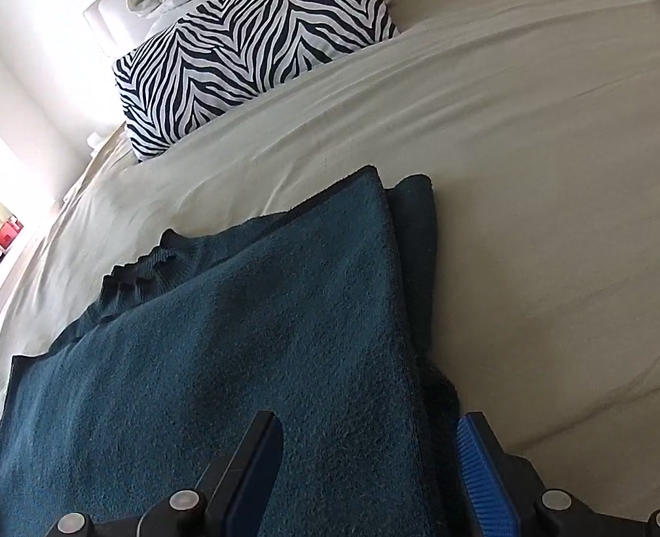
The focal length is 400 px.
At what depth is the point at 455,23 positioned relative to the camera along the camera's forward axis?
1.593 ft

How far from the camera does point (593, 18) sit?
331mm

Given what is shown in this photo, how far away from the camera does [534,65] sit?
303 mm

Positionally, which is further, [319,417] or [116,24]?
[116,24]

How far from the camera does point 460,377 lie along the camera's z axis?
15.9cm

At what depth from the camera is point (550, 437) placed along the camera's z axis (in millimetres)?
122

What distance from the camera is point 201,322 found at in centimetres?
24.0

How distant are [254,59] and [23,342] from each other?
1.985 ft

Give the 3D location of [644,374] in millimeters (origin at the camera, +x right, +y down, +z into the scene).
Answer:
(119, 37, 116)

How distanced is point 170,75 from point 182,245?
549 millimetres

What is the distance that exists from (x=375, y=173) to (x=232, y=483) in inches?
9.04

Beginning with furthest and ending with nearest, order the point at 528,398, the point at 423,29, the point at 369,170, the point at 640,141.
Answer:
the point at 423,29, the point at 369,170, the point at 640,141, the point at 528,398

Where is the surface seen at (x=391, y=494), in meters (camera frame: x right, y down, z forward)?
(0.021, 0.078, 0.124)

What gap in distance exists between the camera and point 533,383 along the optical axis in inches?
5.49

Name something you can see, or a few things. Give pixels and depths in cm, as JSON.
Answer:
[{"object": "folded teal garment", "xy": [248, 394], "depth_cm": 19.0}, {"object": "zebra pillow", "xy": [255, 46], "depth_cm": 65.5}]

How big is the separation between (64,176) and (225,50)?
189.2 centimetres

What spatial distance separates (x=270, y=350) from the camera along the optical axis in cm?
20.2
